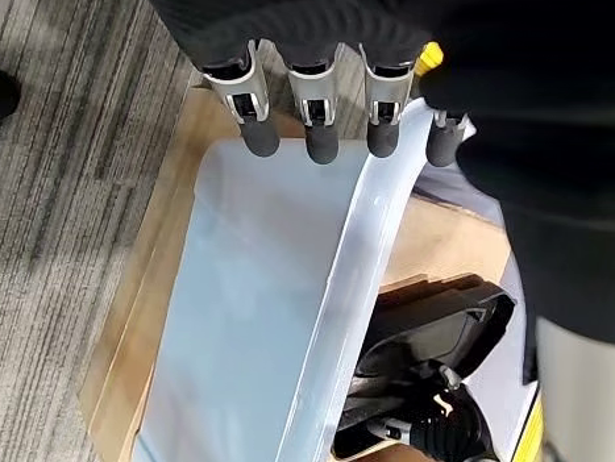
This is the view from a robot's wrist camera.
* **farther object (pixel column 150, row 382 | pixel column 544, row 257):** pixel column 150, row 382
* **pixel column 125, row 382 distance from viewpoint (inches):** 20.7
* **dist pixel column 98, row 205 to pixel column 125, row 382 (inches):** 8.9
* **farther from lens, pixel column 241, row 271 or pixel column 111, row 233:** pixel column 111, row 233
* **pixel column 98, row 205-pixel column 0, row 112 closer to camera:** pixel column 0, row 112
